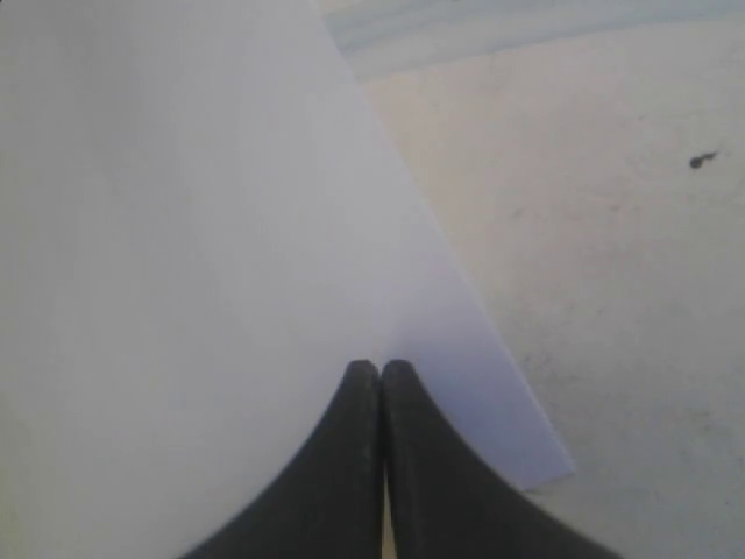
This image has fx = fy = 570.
Q: The gripper should point straight at the paper at (x=221, y=235). How far must it move in each in-plane direction?
(A) 4.1 cm left, then 2.5 cm down
(B) 4.1 cm left, then 2.5 cm up
(C) 4.1 cm right, then 2.5 cm down
(D) 4.1 cm right, then 2.5 cm up
A: B
Q: Along the gripper's pointing direction, how far is the fingertip plane from the paper at (x=221, y=235)?
(A) 1.6 cm
(B) 7.6 cm
(C) 4.5 cm
(D) 2.7 cm
A: C
